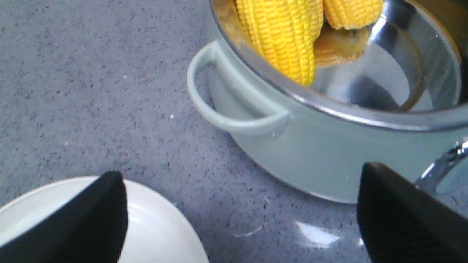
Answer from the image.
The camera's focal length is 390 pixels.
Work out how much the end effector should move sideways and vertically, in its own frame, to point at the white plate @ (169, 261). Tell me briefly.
Shift 52 millimetres left and 145 millimetres down.
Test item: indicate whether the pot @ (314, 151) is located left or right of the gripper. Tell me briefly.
Right.
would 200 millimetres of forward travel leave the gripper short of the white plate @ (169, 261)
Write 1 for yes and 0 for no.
0
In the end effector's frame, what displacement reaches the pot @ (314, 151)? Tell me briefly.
Move 46 millimetres right, 52 millimetres down and 113 millimetres forward.
